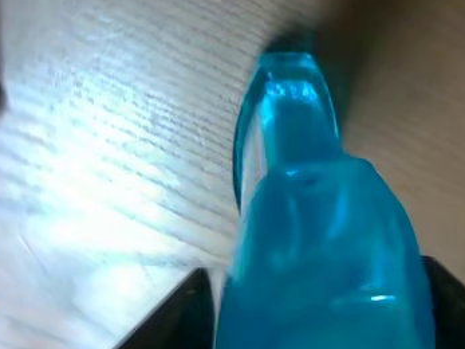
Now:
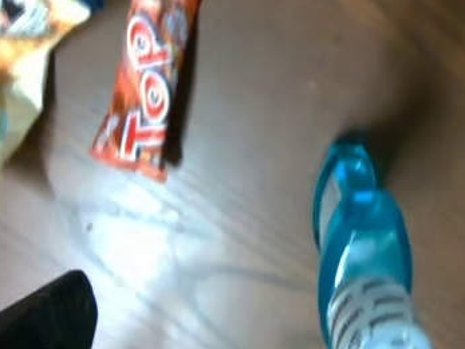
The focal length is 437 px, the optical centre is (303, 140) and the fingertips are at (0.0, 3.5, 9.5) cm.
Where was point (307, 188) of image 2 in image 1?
[225, 125]
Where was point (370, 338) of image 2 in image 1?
out of view
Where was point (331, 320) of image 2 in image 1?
out of view
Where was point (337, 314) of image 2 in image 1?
out of view
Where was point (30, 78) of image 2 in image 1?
out of view
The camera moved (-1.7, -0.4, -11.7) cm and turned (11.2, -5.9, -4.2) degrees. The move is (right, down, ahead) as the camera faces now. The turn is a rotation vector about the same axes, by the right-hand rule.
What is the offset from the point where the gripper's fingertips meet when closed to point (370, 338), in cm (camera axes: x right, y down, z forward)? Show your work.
In image 1: out of view, so can't triangulate
Estimated depth ≈ 13.4 cm
Right of the camera = (x − centre x) × depth ÷ focal length = (370 − 303) × 13.4 ÷ 437 = 2.1 cm
Down from the camera = (y − centre y) × depth ÷ focal length = (338 − 140) × 13.4 ÷ 437 = 6.1 cm
Offset = (right, down, depth) − fingertips = (2.1, 6.1, 13.4) − (0.0, 3.5, 9.5) = (2.1, 2.6, 3.9) cm
Between the fingers? no
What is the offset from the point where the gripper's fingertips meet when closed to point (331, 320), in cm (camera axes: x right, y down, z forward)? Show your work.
In image 1: out of view, so can't triangulate
Estimated depth ≈ 15.7 cm
Right of the camera = (x − centre x) × depth ÷ focal length = (331 − 303) × 15.7 ÷ 437 = 1.0 cm
Down from the camera = (y − centre y) × depth ÷ focal length = (320 − 140) × 15.7 ÷ 437 = 6.5 cm
Offset = (right, down, depth) − fingertips = (1.0, 6.5, 15.7) − (0.0, 3.5, 9.5) = (1.0, 3.0, 6.2) cm
Between the fingers? no
